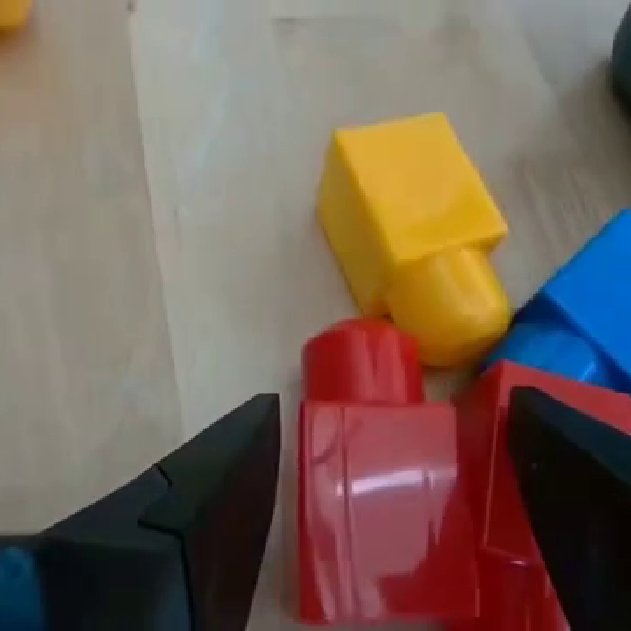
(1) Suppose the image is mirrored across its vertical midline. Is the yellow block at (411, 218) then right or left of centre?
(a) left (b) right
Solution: a
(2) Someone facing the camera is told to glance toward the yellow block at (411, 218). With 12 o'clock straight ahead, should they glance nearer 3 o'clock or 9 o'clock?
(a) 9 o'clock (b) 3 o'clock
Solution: a
